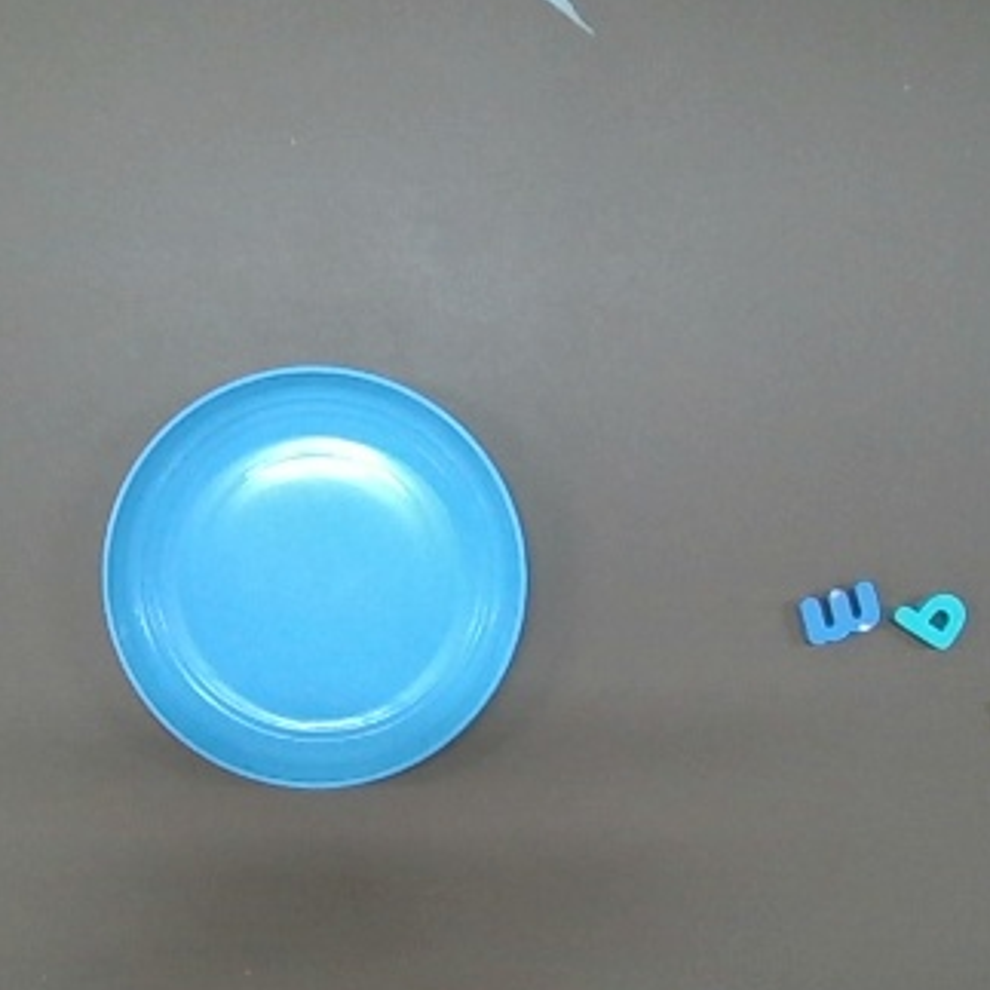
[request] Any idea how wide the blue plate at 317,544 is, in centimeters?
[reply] 19.6 cm
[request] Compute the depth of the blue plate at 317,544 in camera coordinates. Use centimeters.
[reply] 56.7 cm
